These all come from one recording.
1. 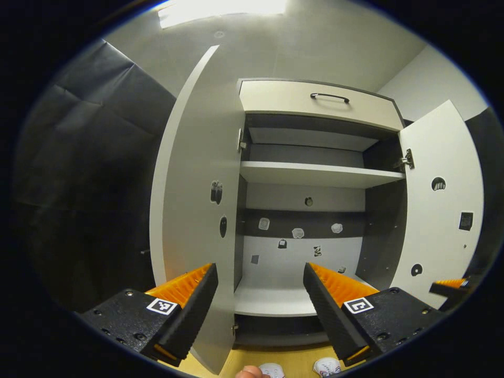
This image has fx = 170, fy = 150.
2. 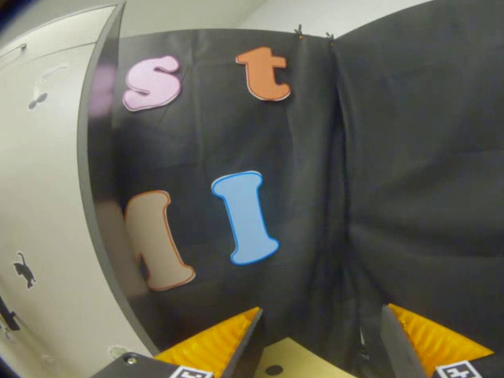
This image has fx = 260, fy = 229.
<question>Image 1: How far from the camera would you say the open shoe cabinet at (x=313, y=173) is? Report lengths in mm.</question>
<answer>367 mm.</answer>
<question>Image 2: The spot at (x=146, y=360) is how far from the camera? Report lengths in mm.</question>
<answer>75 mm.</answer>
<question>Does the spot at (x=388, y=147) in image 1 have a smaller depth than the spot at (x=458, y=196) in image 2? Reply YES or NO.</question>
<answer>YES.</answer>
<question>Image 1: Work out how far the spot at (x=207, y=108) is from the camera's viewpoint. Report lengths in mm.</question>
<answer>175 mm.</answer>
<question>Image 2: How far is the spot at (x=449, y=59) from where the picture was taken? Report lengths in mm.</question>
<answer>486 mm.</answer>
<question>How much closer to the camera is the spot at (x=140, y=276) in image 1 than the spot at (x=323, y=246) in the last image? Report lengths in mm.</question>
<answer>353 mm.</answer>
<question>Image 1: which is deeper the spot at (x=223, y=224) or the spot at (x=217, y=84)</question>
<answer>The spot at (x=223, y=224).</answer>
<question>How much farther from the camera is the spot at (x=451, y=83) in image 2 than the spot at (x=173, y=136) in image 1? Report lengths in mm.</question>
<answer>370 mm.</answer>
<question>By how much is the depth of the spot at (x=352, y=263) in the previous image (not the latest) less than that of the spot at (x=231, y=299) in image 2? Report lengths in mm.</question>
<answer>229 mm.</answer>
